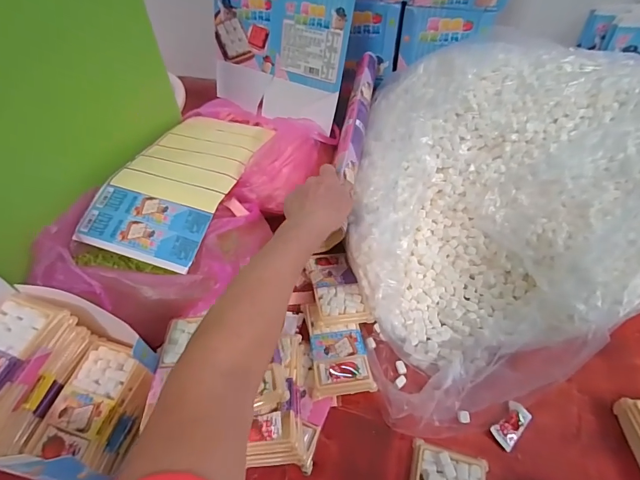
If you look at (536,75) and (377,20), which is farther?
(377,20)

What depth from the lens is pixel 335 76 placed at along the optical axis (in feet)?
2.084

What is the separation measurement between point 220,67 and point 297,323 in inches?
22.46

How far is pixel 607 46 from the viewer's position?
674 mm

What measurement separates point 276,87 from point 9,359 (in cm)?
57.1

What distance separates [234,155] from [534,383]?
53.0 cm

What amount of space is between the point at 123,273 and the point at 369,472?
38.2 centimetres

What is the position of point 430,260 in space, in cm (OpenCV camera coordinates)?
(16.5, 3.0, 56.6)

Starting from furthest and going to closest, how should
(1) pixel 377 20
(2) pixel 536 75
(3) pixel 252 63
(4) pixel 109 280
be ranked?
(3) pixel 252 63
(1) pixel 377 20
(2) pixel 536 75
(4) pixel 109 280

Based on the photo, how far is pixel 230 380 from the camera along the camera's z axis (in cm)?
27.9

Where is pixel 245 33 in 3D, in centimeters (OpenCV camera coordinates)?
(-14.0, -38.8, 71.2)

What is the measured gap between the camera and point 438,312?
21.50 inches

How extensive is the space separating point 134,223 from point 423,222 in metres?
0.423

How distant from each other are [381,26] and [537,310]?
0.528 meters

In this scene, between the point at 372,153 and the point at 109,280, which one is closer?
the point at 109,280

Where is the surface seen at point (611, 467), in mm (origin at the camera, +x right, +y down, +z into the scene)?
(326, 255, 425)

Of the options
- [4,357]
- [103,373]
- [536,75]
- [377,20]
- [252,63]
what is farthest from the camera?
[252,63]

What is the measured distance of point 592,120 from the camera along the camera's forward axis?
0.542 meters

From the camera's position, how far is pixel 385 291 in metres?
0.510

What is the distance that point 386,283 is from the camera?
50.9cm

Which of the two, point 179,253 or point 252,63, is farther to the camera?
point 252,63

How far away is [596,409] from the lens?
18.19 inches

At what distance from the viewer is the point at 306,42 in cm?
64.2
